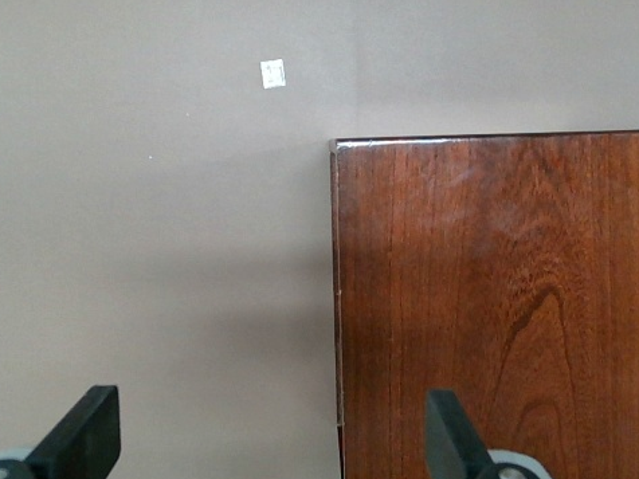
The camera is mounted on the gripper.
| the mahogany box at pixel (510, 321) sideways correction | 0.163 metres to the right |
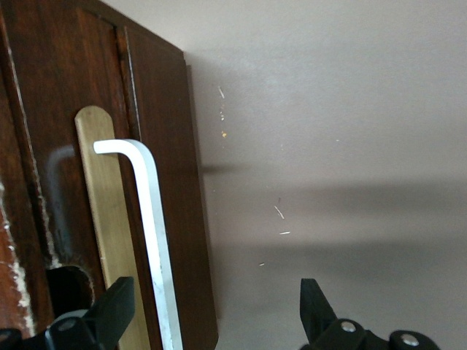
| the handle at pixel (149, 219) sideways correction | 0.040 metres to the left |
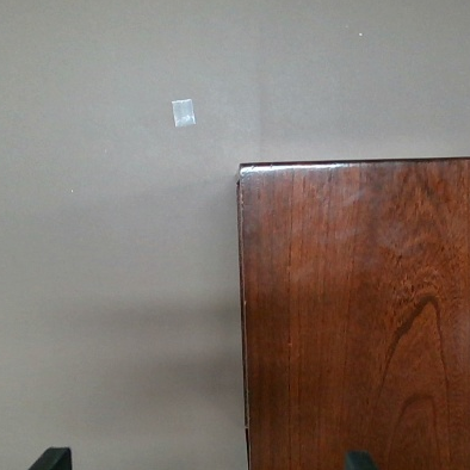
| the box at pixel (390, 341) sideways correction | 0.140 metres to the right |
